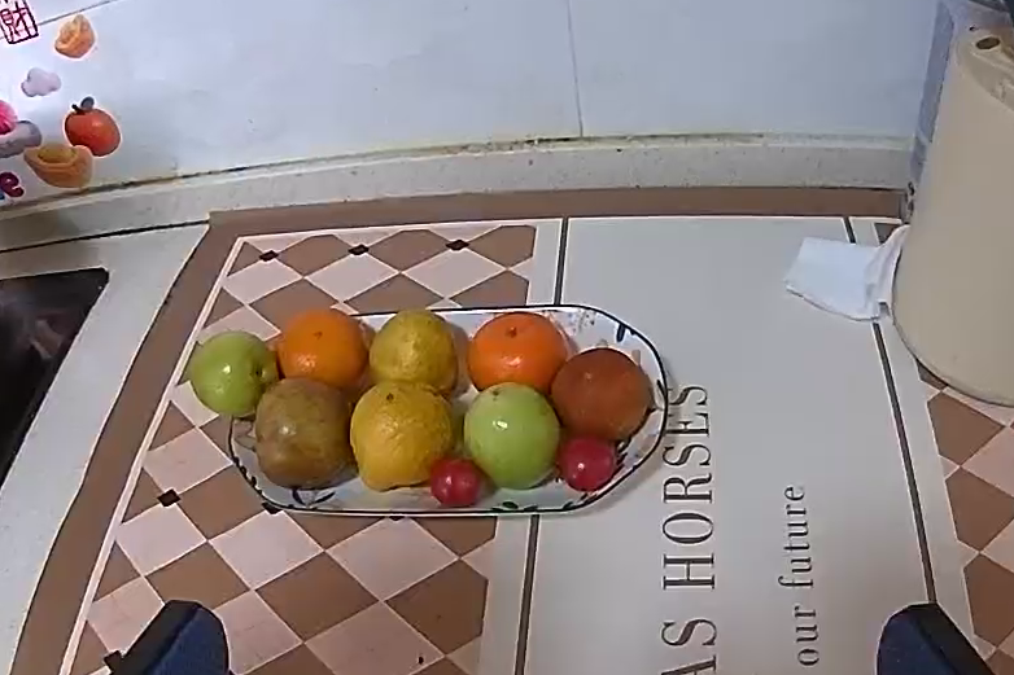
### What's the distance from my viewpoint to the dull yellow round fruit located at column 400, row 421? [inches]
approx. 16.9 in

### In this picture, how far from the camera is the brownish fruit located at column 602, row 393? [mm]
approx. 442 mm

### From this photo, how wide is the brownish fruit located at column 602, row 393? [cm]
approx. 5.5 cm

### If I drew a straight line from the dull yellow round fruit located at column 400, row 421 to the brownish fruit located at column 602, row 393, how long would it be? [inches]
approx. 4.4 in

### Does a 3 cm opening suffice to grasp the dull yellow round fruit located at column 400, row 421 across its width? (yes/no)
no

